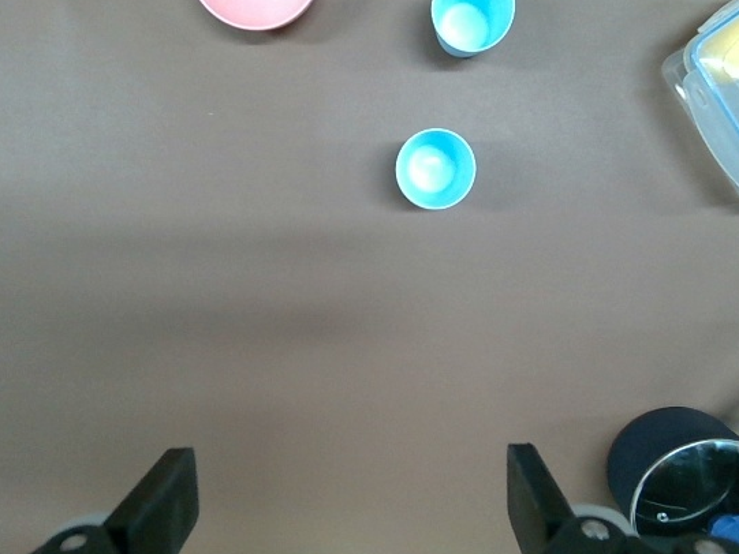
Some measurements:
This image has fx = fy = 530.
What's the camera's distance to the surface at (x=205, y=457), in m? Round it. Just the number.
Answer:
0.67
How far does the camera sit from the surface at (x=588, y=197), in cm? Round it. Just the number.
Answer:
57
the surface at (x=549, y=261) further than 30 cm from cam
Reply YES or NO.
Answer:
YES
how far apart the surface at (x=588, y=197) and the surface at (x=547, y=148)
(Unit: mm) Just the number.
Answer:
72
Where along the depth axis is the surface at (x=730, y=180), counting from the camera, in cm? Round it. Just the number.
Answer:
56
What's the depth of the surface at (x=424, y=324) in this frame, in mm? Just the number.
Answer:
614
